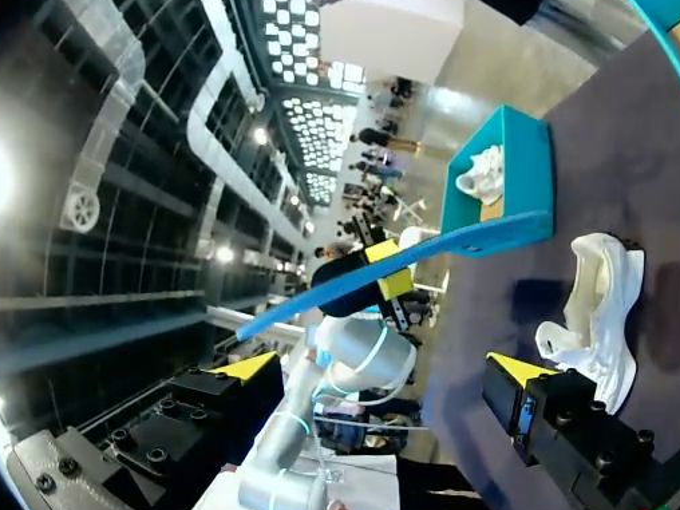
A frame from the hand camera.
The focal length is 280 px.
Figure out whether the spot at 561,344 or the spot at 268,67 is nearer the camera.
the spot at 561,344

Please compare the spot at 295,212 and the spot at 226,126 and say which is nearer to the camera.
the spot at 226,126

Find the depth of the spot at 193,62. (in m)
about 4.05 m

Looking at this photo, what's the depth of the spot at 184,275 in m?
about 5.94 m

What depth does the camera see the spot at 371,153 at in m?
about 6.80 m

